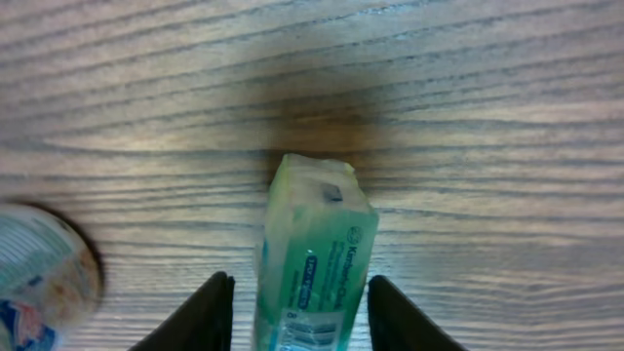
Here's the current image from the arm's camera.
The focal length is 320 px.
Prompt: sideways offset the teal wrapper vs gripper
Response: Right: 0.3cm

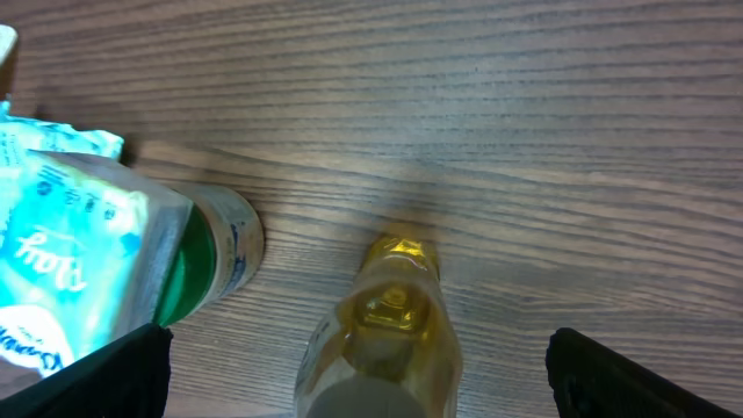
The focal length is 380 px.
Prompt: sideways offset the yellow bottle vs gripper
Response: Right: 0.3cm

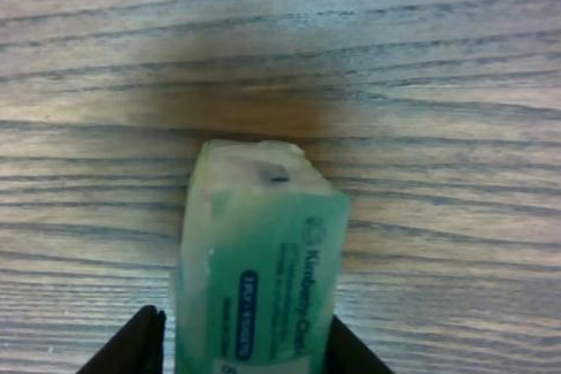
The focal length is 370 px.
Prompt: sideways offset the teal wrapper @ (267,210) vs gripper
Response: Right: 0.4cm

